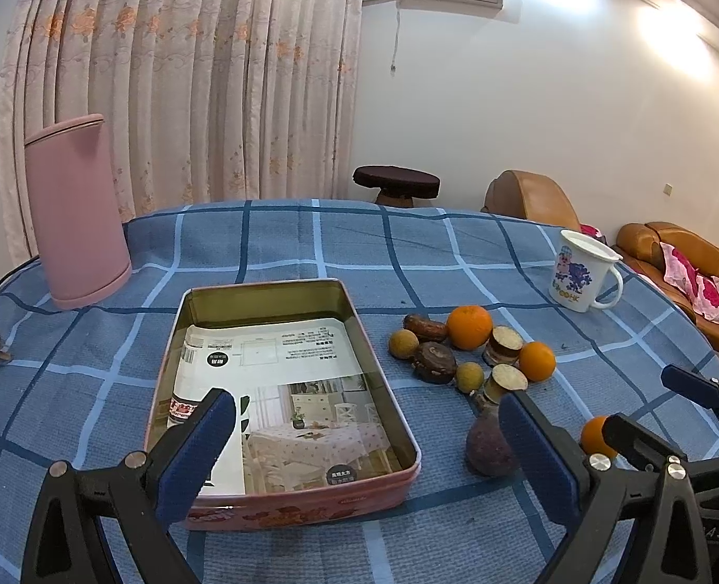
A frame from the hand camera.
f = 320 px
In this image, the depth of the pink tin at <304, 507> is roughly 0.131 m.
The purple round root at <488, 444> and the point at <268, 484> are 0.135 m apart.
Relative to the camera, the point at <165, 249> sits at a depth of 0.401 m.
